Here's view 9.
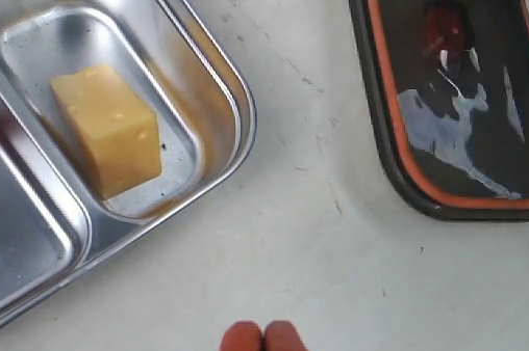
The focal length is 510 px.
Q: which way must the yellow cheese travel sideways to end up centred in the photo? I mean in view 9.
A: Right
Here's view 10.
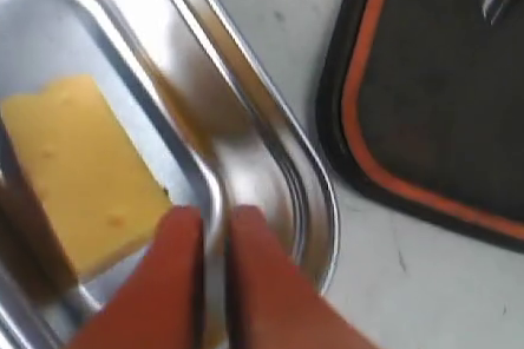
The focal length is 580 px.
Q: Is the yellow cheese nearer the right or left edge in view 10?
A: Left
